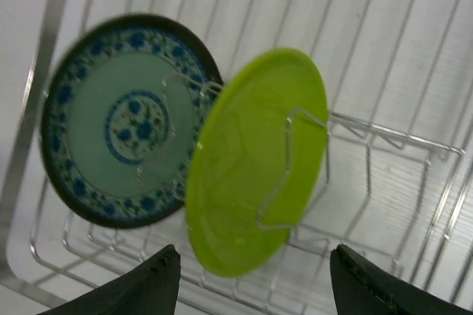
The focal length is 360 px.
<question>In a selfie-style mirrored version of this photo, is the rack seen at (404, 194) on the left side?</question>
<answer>Yes</answer>
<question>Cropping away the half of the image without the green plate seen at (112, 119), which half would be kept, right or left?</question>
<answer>Left</answer>
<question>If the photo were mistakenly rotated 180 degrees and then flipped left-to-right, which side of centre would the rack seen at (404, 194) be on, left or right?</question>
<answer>Right</answer>
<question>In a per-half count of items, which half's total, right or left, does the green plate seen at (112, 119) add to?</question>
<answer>Left</answer>
